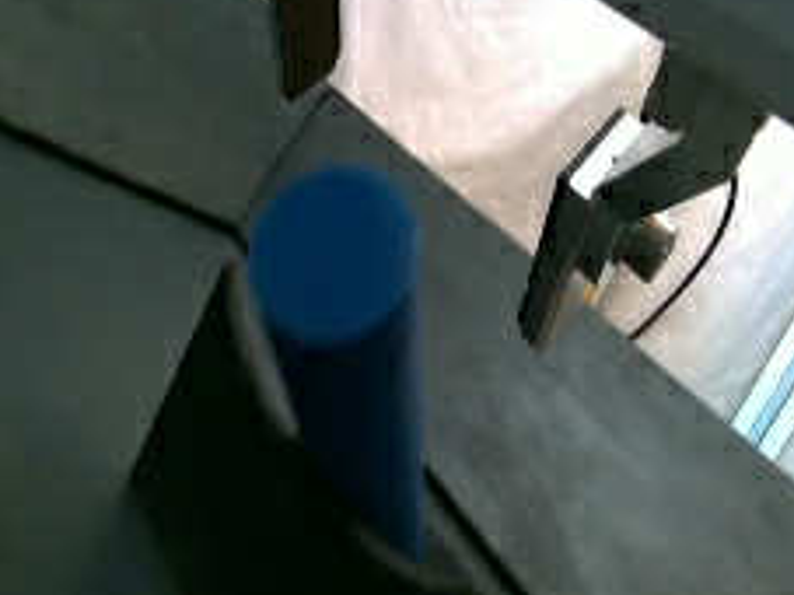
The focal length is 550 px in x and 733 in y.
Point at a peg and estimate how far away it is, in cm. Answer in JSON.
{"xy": [334, 327], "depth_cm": 11.8}
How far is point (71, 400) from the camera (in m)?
0.219
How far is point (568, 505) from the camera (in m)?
0.373
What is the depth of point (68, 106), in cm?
39.3
